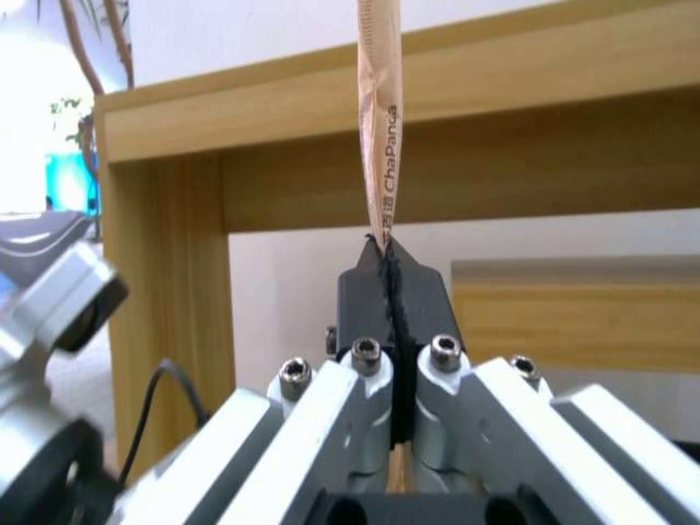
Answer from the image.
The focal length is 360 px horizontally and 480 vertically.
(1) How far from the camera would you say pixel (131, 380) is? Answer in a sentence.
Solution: It's about 0.682 m away.
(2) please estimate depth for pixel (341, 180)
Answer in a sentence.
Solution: I'd say 0.895 m.
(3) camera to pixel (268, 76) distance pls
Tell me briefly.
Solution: Close to 0.565 m.
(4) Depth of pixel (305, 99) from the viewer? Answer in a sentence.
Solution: Pixel (305, 99) sits about 0.550 m away.
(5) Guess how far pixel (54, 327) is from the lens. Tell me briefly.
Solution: 0.167 m or so.
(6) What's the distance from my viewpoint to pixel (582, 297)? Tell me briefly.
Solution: 0.493 m, roughly.
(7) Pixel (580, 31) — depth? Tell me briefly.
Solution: Roughly 0.453 m.
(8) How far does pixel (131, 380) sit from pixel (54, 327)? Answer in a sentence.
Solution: That's roughly 0.605 m.
